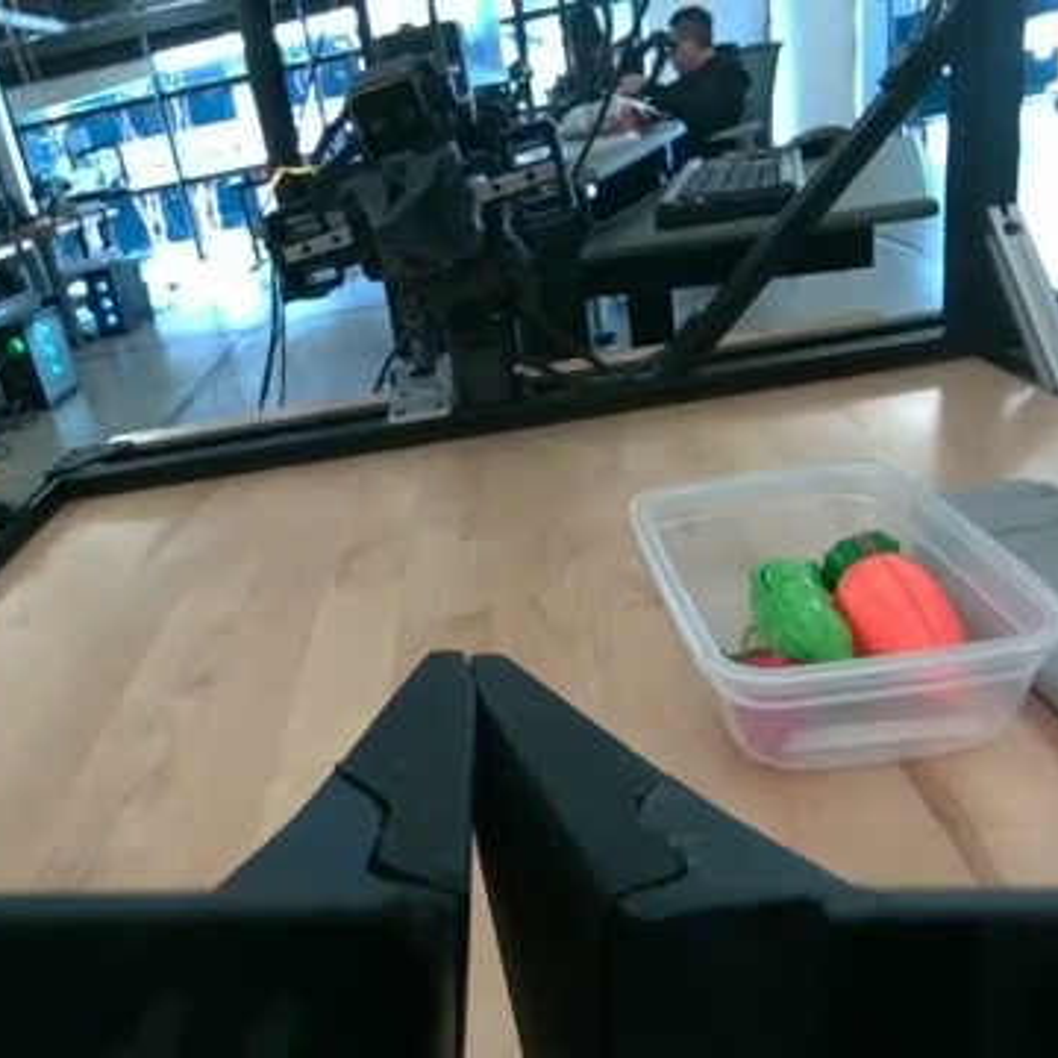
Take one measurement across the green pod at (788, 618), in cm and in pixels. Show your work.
True span ≈ 3.0 cm
Edges: (759, 633), (830, 598)
Apparent span = √((830 − 759)² + (633 − 598)²) = 79 px
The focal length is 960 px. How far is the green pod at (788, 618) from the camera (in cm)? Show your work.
Depth = focal length × true span ÷ apparent span = 960 × 3.0 ÷ 79 = 36.5 cm
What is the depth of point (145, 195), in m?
4.72
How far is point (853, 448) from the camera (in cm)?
59.5
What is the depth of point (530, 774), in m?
0.08
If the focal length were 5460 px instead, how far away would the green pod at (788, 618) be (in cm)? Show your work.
Depth = focal length × true span ÷ apparent span = 5460 × 3.0 ÷ 79 = 207.3 cm
